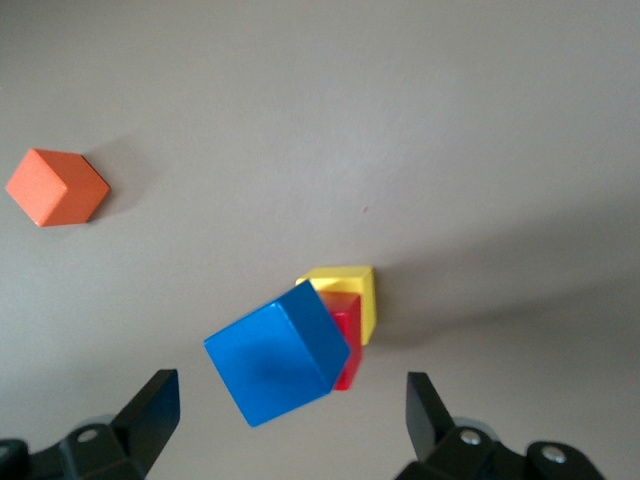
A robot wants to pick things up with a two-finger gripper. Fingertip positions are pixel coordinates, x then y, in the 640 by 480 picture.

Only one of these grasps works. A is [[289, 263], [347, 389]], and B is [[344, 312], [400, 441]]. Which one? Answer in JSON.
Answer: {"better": "A", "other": "slips"}

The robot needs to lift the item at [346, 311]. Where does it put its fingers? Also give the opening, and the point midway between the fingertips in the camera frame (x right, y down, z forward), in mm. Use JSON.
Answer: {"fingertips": [[247, 286], [331, 397]], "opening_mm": 73, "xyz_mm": [-18, 53, 204]}

